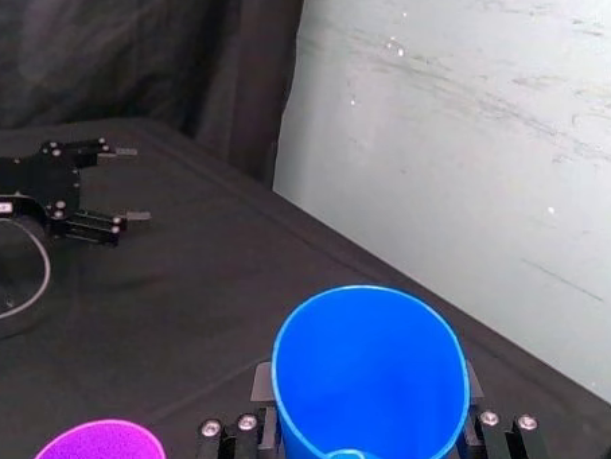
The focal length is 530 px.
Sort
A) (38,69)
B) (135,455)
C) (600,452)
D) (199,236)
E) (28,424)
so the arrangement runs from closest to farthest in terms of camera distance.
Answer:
1. (135,455)
2. (28,424)
3. (600,452)
4. (199,236)
5. (38,69)

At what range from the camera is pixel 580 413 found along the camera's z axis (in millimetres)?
446

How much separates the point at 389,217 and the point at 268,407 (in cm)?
80.6

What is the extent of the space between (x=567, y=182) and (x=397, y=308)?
2.019ft

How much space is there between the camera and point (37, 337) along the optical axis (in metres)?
0.45

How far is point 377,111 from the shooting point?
3.001ft

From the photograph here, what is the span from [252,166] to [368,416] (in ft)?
2.71

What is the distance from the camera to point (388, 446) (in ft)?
0.65

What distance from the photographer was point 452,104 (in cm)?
79.9

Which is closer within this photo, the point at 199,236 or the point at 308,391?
the point at 308,391

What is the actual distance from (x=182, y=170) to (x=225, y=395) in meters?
0.42

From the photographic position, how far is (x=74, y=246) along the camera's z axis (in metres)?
0.57

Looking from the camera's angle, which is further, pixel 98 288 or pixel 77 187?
pixel 98 288

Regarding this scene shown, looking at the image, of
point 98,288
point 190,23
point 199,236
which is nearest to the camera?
point 98,288

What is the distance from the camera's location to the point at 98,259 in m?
0.55

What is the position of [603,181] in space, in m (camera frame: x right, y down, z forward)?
(0.381, -0.062, 0.656)

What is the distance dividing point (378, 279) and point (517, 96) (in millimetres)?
346

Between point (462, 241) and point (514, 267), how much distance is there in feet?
0.31

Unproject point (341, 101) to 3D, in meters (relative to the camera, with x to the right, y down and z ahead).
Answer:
(0.066, -0.237, 0.975)

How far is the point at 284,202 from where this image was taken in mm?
720

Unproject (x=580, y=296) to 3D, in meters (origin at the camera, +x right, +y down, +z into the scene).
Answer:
(0.380, 0.093, 0.714)

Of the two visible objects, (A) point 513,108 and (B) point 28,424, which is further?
(A) point 513,108

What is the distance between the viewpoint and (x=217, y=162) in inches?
31.74
